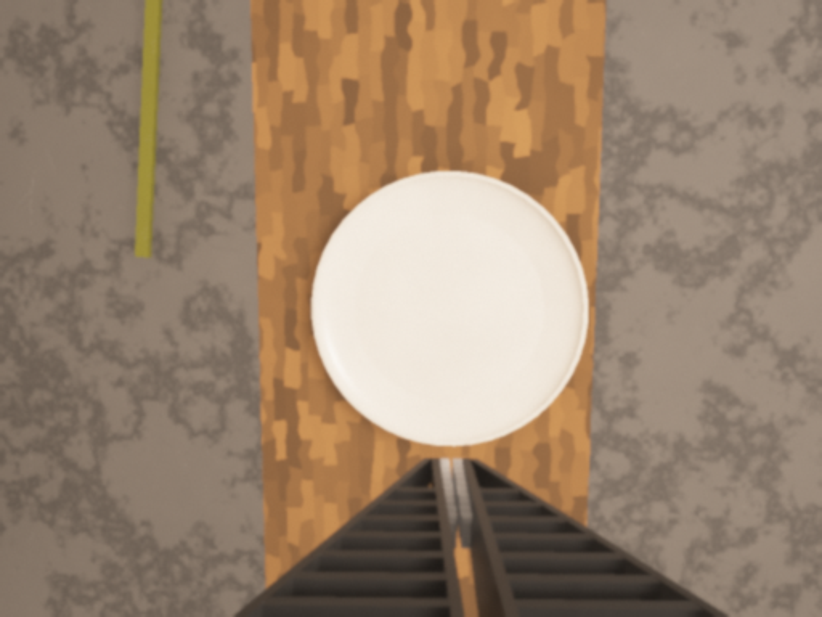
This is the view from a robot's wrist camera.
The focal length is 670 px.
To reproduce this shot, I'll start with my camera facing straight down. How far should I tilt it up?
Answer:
10°
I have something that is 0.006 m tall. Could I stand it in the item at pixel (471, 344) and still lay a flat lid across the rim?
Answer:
Yes
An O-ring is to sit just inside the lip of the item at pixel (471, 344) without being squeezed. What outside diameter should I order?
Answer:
0.185 m
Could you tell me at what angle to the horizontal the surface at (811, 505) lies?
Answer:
0°
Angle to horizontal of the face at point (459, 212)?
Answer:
8°
